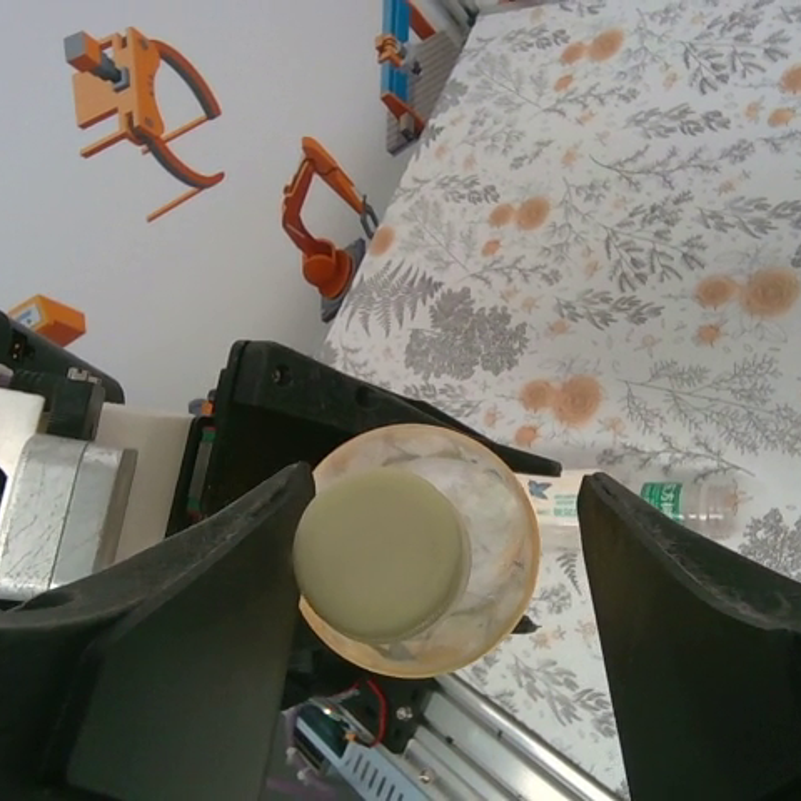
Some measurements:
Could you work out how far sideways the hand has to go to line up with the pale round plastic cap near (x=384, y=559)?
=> 10 mm left.
